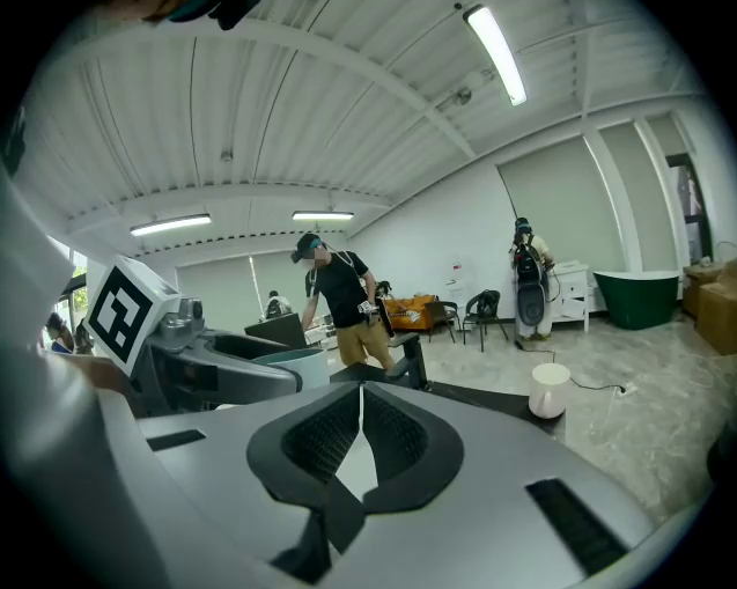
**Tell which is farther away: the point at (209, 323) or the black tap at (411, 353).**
the point at (209, 323)

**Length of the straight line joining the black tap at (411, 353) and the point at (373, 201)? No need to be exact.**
about 11 ft

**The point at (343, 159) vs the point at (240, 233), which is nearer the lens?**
the point at (343, 159)

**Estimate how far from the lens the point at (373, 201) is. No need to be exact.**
about 10 ft

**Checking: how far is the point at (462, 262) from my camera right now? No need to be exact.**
about 9 ft

